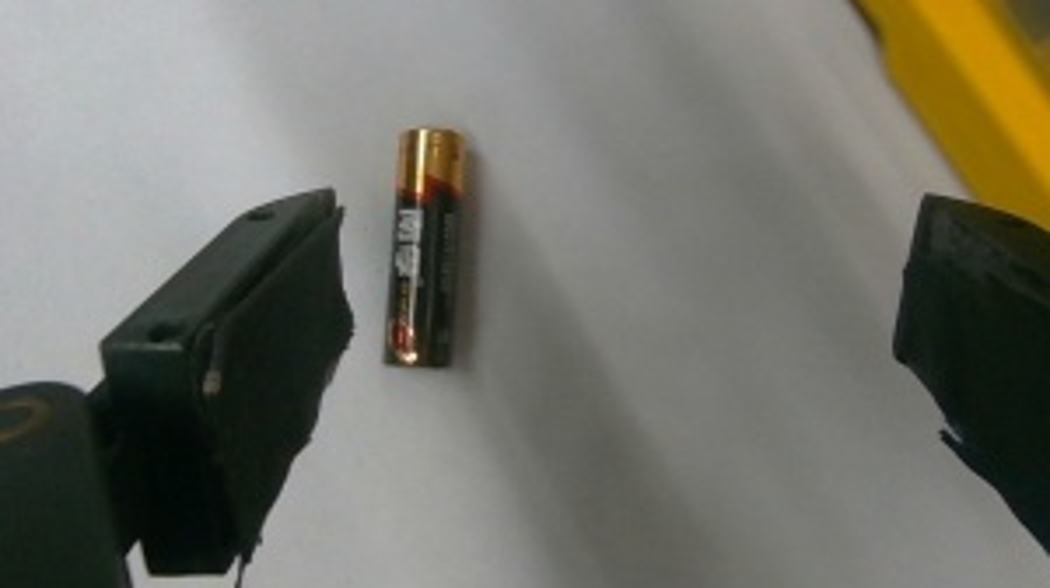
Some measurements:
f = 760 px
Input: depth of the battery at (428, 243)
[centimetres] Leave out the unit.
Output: 15.4
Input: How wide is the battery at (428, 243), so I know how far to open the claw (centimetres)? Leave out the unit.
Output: 1.4
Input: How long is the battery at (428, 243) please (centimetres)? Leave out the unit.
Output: 4.8
